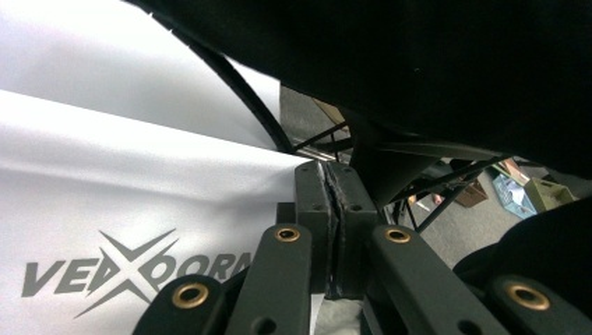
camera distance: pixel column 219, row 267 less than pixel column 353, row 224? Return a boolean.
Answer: false
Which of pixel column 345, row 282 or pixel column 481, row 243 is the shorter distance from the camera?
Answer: pixel column 345, row 282
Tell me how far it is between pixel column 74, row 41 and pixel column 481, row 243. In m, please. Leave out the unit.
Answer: 1.849
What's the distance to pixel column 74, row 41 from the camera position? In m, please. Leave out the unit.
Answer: 0.216
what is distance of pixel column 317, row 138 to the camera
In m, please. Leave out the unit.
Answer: 1.285
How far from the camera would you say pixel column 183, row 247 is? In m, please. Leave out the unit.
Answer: 0.145
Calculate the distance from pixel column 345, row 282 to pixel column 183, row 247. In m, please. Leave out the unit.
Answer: 0.090
